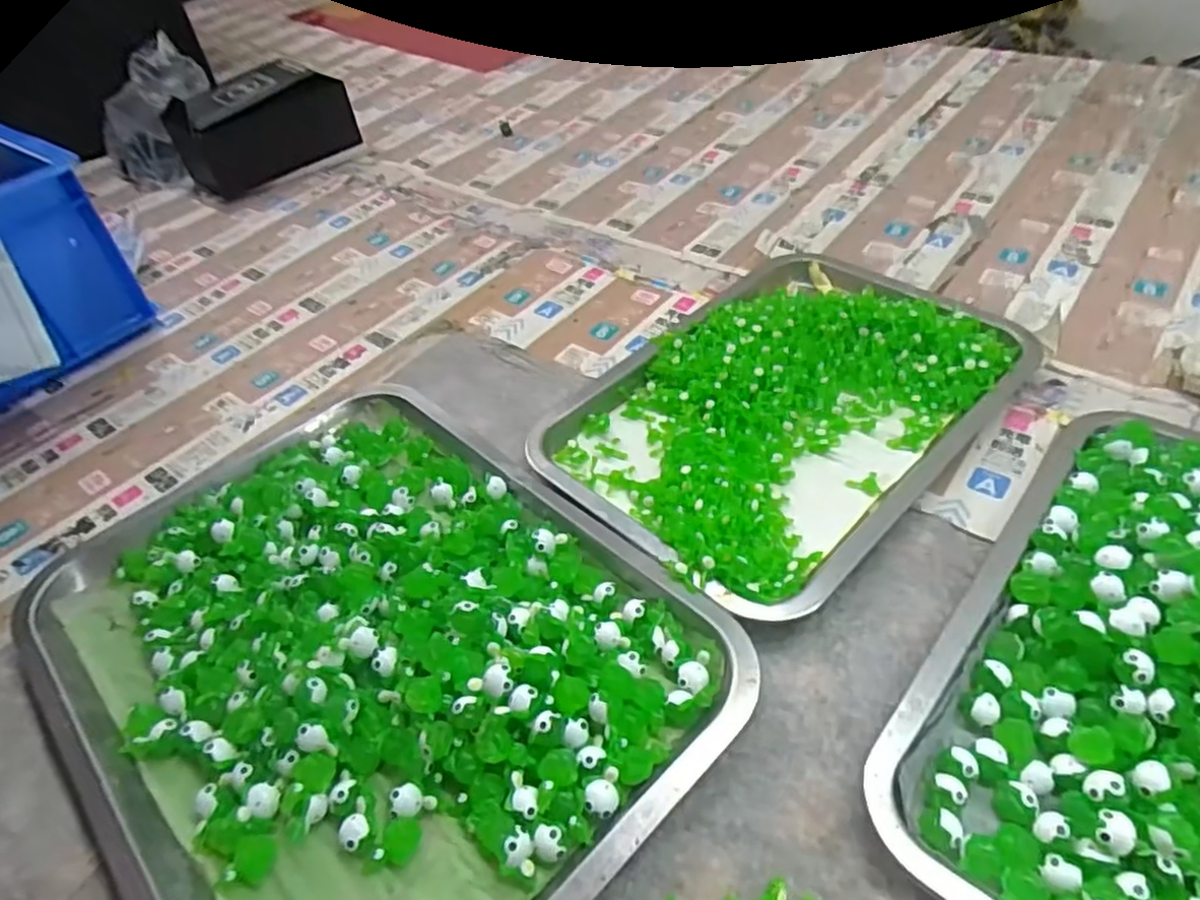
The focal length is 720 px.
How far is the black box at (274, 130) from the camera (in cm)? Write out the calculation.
Edge pixels: (180, 159), (347, 93)
Physical size ≈ 21.1 cm
Size in the image = √((347 − 180)² + (159 − 93)²) = 180 px
Distance = focal length × physical size / size in the image = 720 × 21.1 / 180 = 84.4 cm
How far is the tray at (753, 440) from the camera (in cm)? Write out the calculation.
Edge pixels: (955, 301), (693, 586)
Physical size ≈ 25.4 cm
Size in the image = √((955 − 693)² + (586 − 301)²) = 387 px
Distance = focal length × physical size / size in the image = 720 × 25.4 / 387 = 47.3 cm
